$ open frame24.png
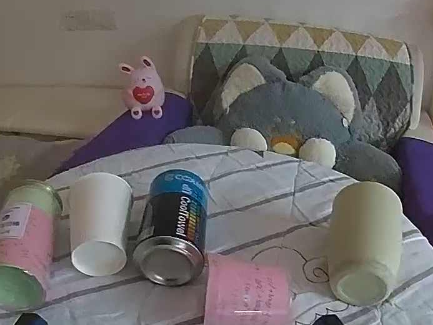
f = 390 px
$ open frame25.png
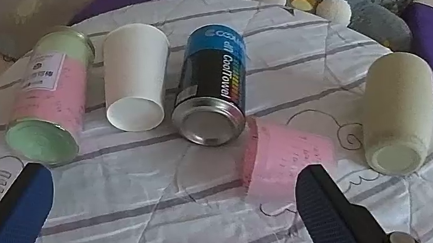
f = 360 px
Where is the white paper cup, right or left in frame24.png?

Left.

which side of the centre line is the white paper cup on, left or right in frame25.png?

Left.

